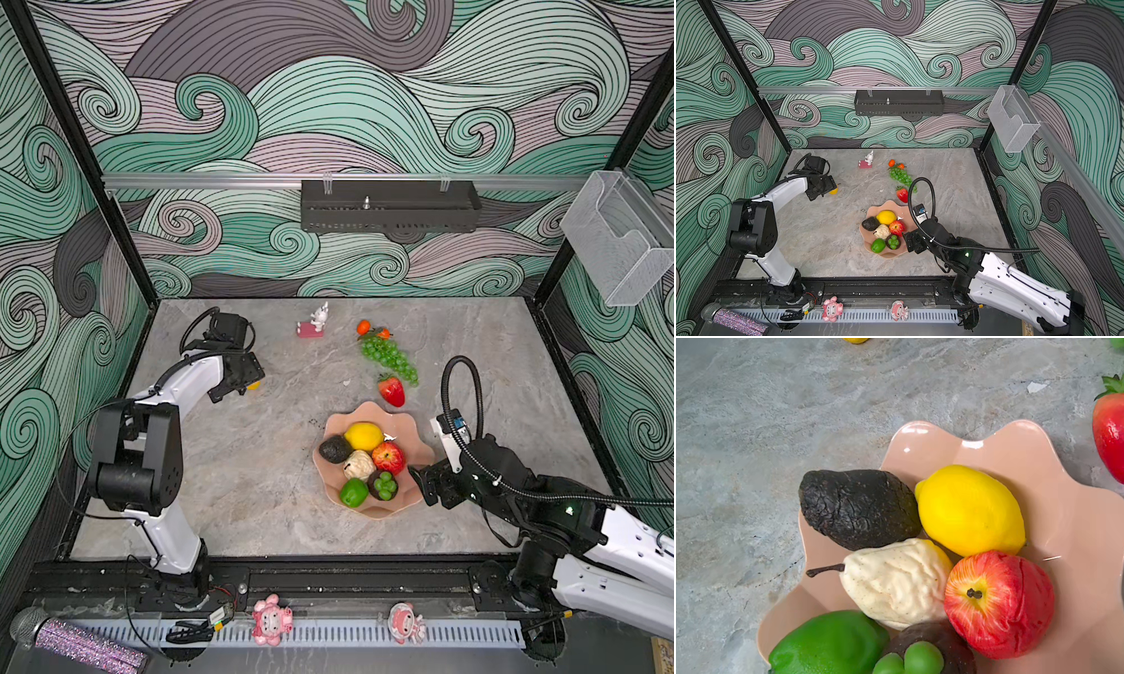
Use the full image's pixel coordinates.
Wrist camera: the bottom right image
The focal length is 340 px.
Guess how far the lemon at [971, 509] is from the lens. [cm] 23.0 cm
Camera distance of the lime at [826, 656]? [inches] 8.3 in
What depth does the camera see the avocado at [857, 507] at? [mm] 245 mm
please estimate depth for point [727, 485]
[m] 0.446 m
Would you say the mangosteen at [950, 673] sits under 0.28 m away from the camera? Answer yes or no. yes
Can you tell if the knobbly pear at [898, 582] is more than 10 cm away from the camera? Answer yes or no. yes
